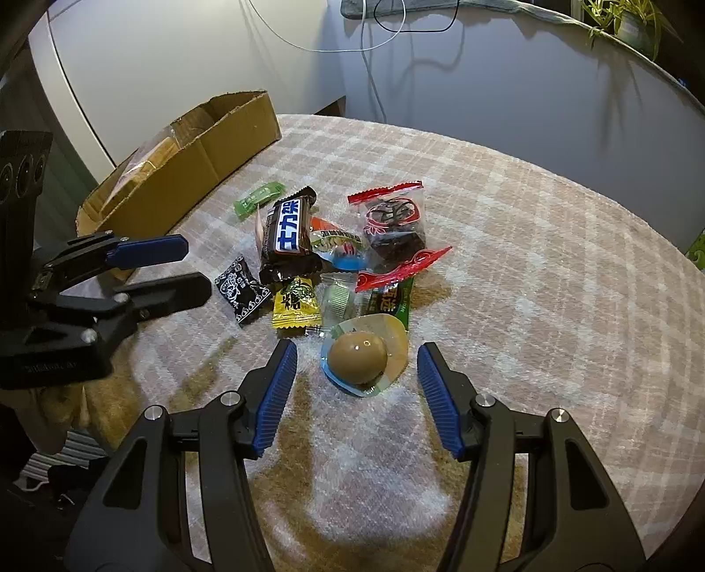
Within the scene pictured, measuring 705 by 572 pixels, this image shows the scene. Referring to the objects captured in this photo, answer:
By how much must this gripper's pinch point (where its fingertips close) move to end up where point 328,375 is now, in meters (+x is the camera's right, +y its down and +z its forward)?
(-0.014, 0.014, 0.003)

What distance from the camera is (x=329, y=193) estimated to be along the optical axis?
0.215 m

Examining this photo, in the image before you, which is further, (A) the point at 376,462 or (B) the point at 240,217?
(B) the point at 240,217

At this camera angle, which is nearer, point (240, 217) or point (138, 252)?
point (138, 252)

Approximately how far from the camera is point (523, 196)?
18.6cm

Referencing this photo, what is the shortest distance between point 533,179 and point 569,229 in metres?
0.061

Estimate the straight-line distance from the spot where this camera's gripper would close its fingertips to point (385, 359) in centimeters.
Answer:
1.4

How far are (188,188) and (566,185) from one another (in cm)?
36.7

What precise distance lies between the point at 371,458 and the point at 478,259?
0.132m

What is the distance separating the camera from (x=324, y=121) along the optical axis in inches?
11.62

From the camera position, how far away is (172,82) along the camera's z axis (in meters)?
0.286

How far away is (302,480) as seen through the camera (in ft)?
0.340

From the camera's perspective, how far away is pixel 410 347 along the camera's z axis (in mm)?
137

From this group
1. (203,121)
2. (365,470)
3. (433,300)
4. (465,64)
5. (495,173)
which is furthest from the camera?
(465,64)

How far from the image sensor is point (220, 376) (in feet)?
0.456

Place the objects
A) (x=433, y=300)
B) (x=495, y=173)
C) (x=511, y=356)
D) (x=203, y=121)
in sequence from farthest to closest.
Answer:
1. (x=203, y=121)
2. (x=495, y=173)
3. (x=433, y=300)
4. (x=511, y=356)

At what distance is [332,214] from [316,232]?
0.148ft

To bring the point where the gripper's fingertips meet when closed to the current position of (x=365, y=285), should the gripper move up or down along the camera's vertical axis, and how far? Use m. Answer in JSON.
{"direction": "up", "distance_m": 0.033}

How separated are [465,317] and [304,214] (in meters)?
0.121

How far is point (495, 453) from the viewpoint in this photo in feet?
0.168

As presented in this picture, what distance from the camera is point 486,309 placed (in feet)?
0.467

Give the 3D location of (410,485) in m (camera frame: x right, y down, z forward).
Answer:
(0.026, 0.096, 0.097)

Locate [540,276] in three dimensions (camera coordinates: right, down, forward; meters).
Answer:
(0.121, -0.001, 0.146)

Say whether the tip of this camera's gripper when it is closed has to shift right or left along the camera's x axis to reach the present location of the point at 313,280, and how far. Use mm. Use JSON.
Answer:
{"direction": "left", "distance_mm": 27}

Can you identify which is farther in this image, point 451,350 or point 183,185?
point 183,185

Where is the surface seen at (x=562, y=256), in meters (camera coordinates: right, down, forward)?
(0.148, -0.016, 0.151)

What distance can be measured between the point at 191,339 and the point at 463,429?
0.166 meters
